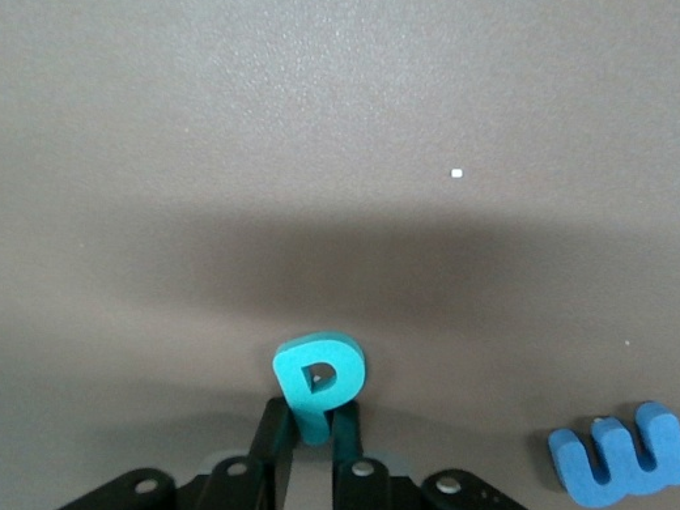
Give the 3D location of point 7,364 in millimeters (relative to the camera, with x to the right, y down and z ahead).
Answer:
(-103, 34, 158)

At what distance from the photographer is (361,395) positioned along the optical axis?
15.5 cm

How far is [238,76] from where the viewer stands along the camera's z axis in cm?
13.8

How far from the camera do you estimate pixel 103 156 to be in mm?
144

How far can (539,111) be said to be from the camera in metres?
0.137

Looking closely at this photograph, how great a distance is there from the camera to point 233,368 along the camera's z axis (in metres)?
0.155

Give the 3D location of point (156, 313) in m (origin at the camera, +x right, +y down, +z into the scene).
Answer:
(-0.055, 0.017, 0.152)

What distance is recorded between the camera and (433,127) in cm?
13.9

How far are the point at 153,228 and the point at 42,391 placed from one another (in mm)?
65

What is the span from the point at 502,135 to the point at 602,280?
0.051 meters

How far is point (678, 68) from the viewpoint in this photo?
0.133 meters

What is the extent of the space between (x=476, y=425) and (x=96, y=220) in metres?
0.129

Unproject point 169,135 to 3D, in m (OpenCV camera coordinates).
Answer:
(-0.048, -0.034, 0.142)

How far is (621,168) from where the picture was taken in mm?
139

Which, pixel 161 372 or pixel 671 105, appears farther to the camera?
pixel 161 372

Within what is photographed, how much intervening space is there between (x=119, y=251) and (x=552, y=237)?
0.126m

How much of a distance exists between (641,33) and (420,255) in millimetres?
84

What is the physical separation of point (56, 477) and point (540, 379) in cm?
15.6

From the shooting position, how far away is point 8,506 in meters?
0.167
